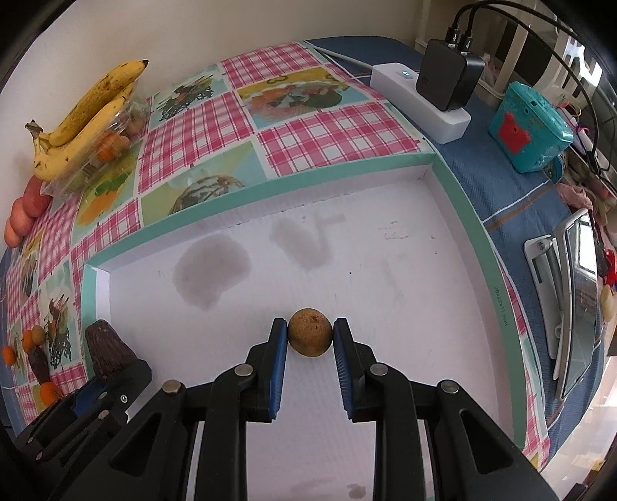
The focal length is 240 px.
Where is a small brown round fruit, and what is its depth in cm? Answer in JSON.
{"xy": [309, 331], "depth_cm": 11.6}
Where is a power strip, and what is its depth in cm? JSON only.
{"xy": [395, 80], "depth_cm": 17.5}
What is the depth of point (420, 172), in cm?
15.4
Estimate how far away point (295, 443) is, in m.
0.116
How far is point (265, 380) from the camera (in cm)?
7.5
